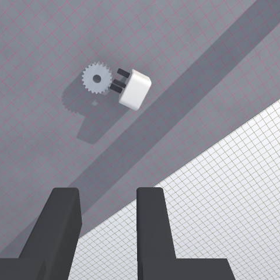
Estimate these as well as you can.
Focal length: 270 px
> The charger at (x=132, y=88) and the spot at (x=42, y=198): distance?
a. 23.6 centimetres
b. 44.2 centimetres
a
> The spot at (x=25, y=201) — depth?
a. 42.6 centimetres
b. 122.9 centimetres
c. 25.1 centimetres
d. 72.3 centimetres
a
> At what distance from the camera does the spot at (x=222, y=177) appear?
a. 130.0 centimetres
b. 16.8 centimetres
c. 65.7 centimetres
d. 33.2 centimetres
a
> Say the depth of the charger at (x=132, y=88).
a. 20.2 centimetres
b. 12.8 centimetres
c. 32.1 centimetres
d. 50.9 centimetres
c
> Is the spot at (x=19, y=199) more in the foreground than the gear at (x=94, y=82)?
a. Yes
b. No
b
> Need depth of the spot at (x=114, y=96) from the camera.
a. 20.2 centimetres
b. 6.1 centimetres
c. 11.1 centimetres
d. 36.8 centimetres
d
